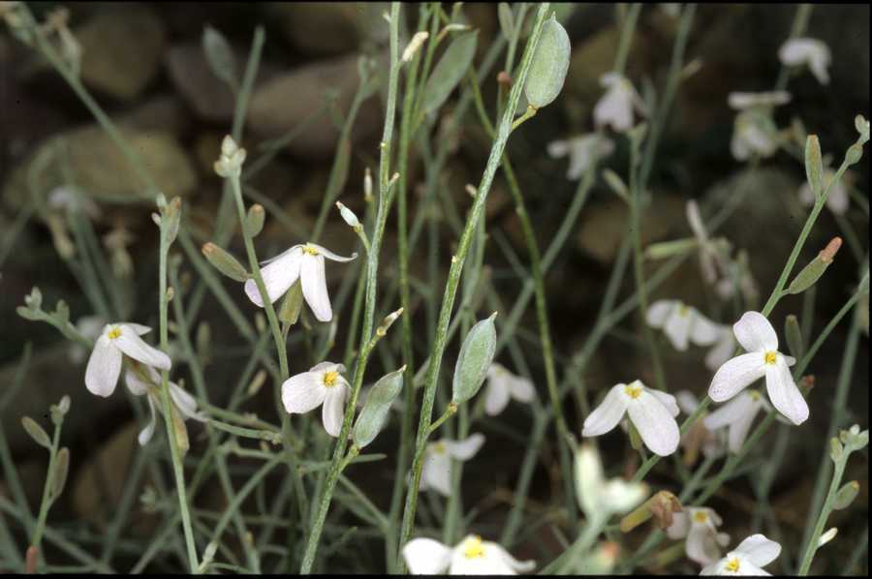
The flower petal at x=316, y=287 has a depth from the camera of 9.5 inches.
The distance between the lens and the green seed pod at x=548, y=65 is 9.2 inches.
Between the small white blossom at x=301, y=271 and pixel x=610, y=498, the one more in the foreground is pixel x=610, y=498.
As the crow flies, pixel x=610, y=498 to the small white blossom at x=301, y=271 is 3.4 inches.
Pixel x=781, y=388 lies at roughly 9.5 inches from the camera.
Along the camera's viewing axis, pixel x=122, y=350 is 9.7 inches out.
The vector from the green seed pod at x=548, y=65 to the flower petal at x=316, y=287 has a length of 1.9 inches.
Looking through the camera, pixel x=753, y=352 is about 9.5 inches away.
